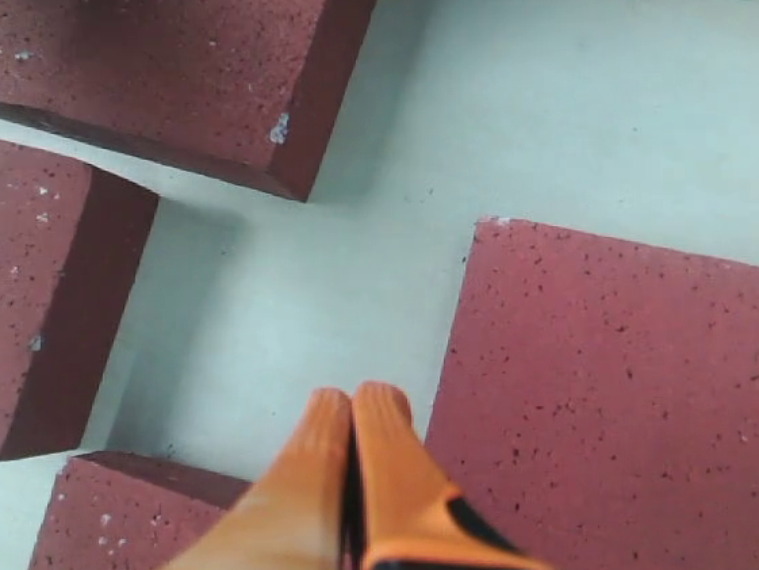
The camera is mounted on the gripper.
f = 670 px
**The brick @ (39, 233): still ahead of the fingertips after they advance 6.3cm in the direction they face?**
yes

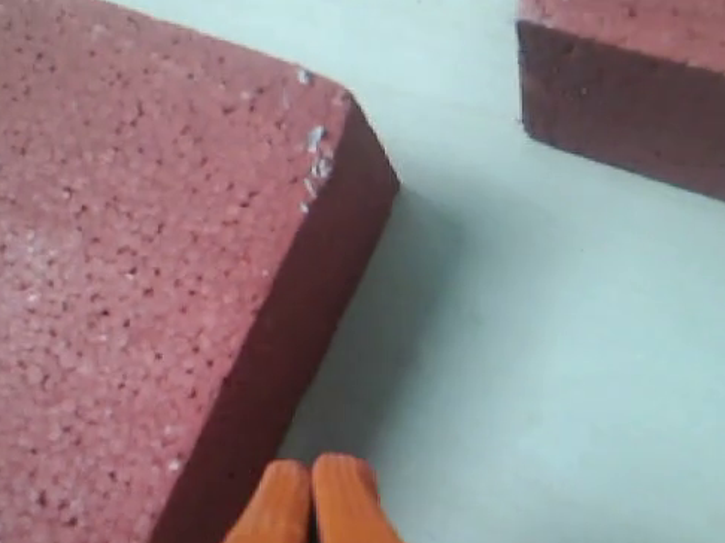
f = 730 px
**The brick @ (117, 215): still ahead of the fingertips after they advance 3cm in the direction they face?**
yes

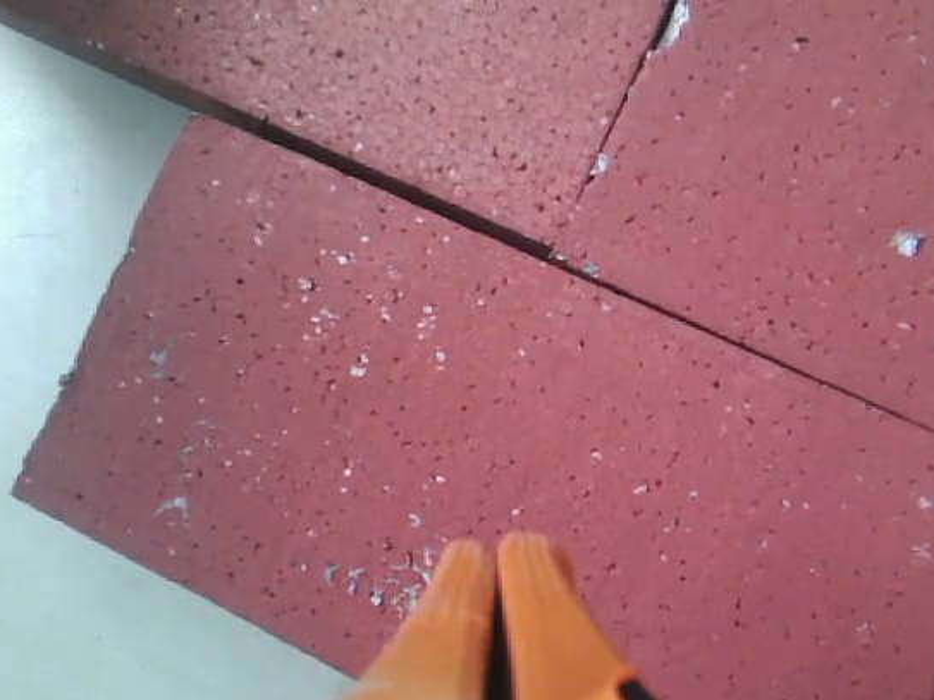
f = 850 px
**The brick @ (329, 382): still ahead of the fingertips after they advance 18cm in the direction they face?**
no

